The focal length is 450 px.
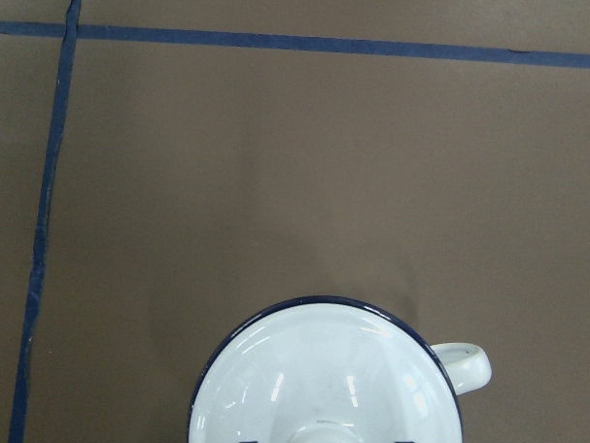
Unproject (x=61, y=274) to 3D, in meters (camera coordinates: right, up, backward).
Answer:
(-0.151, -0.034, -0.291)

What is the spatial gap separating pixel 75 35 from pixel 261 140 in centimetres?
14.8

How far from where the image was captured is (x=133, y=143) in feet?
0.980

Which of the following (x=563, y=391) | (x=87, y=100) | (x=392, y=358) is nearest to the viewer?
(x=392, y=358)

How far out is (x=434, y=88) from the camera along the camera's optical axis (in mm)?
296

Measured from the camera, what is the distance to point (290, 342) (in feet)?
0.626

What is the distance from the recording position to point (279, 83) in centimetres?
30.0

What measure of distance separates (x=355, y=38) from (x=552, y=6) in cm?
13.3

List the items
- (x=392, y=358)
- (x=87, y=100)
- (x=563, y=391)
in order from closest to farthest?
(x=392, y=358), (x=563, y=391), (x=87, y=100)

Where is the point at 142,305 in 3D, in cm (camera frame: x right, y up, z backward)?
(-9.7, -5.4, -28.8)

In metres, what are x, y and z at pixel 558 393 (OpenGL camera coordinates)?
(0.162, -0.106, -0.276)

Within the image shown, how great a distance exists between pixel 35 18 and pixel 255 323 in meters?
0.272

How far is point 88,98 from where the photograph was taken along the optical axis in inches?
11.92

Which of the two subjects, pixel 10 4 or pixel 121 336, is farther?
pixel 10 4

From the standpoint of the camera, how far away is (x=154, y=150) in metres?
0.298

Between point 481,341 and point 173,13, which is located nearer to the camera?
point 481,341

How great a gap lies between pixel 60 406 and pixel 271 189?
0.626 feet

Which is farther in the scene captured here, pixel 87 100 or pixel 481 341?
pixel 87 100

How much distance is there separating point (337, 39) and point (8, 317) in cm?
28.2

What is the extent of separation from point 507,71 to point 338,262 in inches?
6.61

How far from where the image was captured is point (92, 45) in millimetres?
306

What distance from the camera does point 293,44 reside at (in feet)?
0.990

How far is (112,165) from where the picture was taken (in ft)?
0.976
